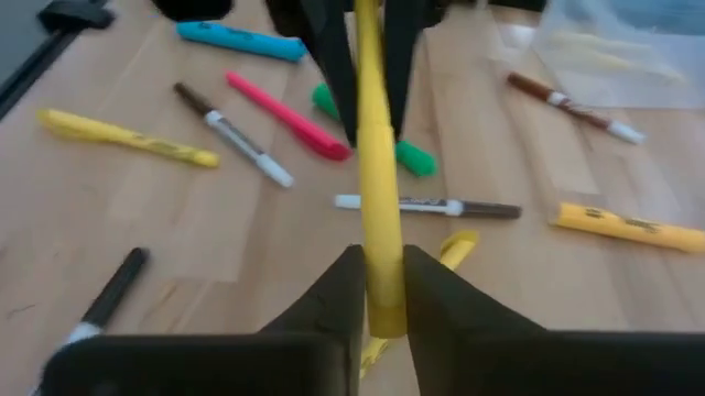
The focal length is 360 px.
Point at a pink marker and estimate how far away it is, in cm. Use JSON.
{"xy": [322, 142], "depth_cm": 27.2}
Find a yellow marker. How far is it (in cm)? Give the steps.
Position in the image: (74, 127)
Edges: (37, 117), (218, 163)
Span in pixels = sqrt((218 - 37)**2 + (163 - 117)**2) = 187 px
Physical span ~ 13.3 cm
Distance = focal length * physical span / span in pixels = 360 * 13.3 / 187 = 25.6 cm
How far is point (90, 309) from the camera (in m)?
0.184
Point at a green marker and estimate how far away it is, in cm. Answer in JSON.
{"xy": [414, 158], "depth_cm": 27.1}
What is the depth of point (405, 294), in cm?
9.7
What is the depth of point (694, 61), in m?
0.328
